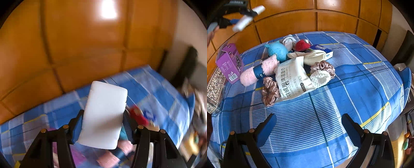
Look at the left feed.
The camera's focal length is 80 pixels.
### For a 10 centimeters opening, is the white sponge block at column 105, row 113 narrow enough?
Yes.

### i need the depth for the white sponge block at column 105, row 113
Depth: 4.4 inches.

